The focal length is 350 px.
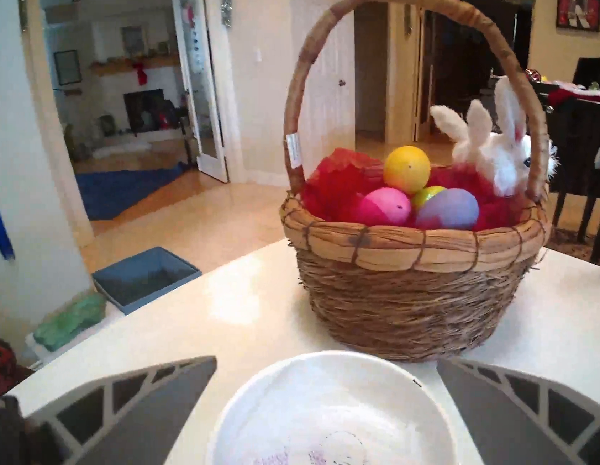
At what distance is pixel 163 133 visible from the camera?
4.916 m

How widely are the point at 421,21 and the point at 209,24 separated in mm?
2547

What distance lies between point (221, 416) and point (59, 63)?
563.8 centimetres

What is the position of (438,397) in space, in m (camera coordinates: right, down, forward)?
(0.109, 0.129, 0.250)

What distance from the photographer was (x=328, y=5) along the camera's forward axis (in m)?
3.102

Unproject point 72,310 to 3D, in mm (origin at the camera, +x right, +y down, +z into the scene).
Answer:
(-805, 263, 1156)

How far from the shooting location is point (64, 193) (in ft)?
7.576

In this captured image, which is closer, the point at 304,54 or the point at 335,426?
the point at 335,426

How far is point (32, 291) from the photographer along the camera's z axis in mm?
1142

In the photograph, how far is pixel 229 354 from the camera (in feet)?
1.025

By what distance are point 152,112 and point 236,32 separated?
2.403 metres

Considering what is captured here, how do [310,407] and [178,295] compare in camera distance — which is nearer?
[310,407]

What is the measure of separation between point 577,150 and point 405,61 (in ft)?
12.624

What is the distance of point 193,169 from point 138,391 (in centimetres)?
447.0

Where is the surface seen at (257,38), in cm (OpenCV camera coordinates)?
(-37.5, -167.2, 297.9)

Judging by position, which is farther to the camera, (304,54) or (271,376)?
(304,54)

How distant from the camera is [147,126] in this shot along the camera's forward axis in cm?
502.0

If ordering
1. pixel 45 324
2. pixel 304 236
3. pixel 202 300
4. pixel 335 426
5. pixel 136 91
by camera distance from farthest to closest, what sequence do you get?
pixel 136 91, pixel 45 324, pixel 202 300, pixel 304 236, pixel 335 426

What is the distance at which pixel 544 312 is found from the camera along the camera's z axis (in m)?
0.329

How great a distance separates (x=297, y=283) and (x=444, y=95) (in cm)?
485.7

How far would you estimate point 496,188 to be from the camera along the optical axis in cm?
30.2

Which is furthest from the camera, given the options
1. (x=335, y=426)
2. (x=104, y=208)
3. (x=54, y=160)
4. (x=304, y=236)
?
(x=104, y=208)

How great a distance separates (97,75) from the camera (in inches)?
181.34
